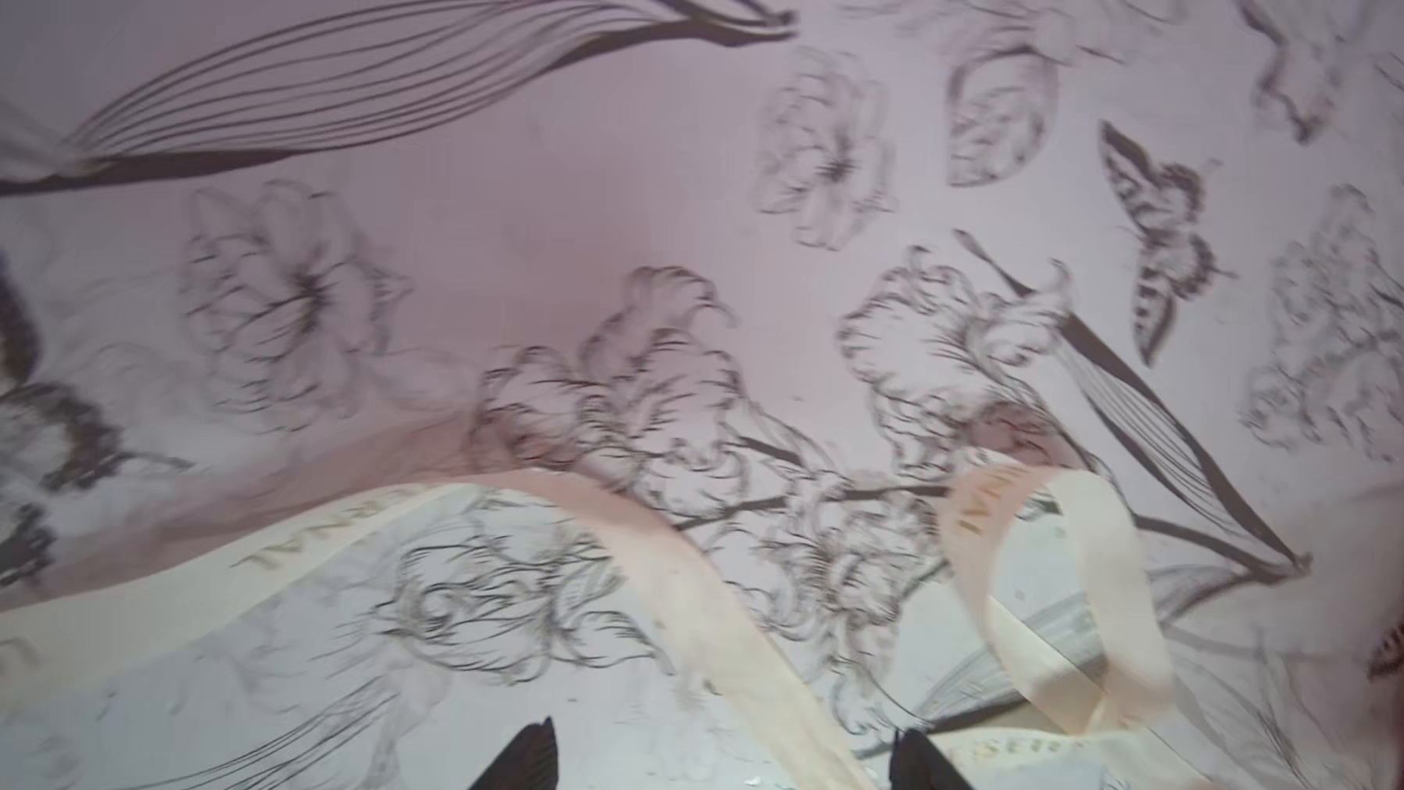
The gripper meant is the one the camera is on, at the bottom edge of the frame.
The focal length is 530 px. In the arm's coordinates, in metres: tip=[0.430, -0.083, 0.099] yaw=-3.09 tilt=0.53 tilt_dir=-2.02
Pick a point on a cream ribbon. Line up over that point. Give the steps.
Cream ribbon: at (148, 611)
Going straight down, the gripper lands at: (645, 617)
Error right in the image ≈ -0.135 m
Error up in the image ≈ 0.012 m
Image right, in the arm's axes = (cos(yaw), sin(yaw)) = (cos(-3.09), sin(-3.09)) = (-0.999, -0.052)
Image up, in the arm's axes = (-sin(yaw), cos(yaw)) = (0.052, -0.999)
Move = error right * image right + error up * image up = -0.135 * (-0.999, -0.052) + 0.012 * (0.052, -0.999) = (0.135, -0.005) m
Goal = tip + move = (0.430, -0.083) + (0.135, -0.005) = (0.565, -0.088) m
Distance to move = sqrt(0.135^2 + (-0.005)^2) = 0.135 m
Already lined up (within 0.02 m)? 0.135 >= 0.02, so no
